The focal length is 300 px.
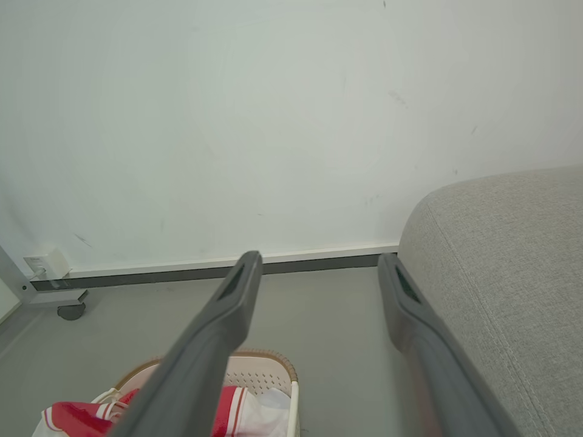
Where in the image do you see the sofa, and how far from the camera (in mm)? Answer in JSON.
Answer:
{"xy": [573, 273], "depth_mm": 220}

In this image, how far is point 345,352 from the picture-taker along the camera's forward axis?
23.53 inches

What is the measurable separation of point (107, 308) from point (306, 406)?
2.231 feet

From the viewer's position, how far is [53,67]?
68.2cm

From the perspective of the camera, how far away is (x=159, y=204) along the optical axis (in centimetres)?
81.4

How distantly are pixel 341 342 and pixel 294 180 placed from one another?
38.8cm

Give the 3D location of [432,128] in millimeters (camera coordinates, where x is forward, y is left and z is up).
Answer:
(616, -296, 191)

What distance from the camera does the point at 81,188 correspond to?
32.44 inches

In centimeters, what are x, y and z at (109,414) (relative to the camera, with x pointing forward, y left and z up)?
(39.6, 24.9, -26.5)

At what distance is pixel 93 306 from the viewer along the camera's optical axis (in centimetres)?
91.2

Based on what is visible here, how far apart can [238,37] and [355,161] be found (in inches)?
13.13

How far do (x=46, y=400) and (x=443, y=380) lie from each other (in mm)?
897

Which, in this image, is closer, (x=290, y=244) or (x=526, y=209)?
(x=526, y=209)

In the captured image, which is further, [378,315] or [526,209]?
[378,315]

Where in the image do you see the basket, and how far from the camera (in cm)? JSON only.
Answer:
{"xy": [276, 371], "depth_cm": 46.3}

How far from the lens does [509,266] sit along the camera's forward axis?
25.8cm

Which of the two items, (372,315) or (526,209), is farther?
(372,315)

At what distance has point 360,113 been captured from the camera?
0.626m

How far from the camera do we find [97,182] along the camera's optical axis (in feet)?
2.654
